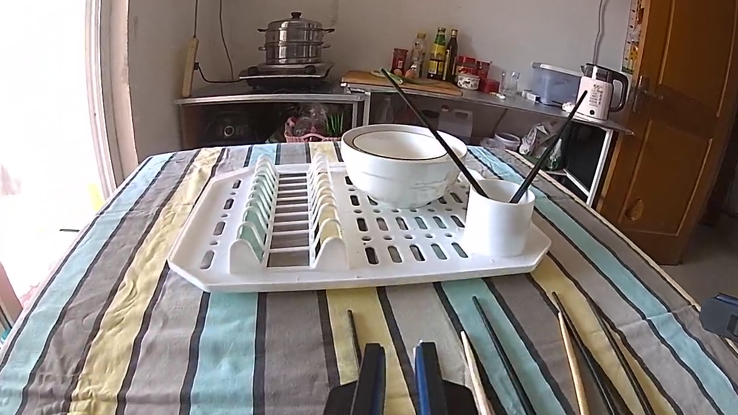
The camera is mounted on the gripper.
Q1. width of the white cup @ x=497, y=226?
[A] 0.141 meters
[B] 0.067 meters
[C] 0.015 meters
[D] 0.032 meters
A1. B

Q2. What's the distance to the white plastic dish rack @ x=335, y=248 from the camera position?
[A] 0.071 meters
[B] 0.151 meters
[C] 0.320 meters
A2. C

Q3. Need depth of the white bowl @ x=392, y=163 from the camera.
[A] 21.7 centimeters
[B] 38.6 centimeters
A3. B

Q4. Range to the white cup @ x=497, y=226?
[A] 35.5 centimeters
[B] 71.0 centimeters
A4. A

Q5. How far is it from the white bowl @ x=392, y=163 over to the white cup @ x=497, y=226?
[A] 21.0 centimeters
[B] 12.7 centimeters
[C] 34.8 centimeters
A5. B

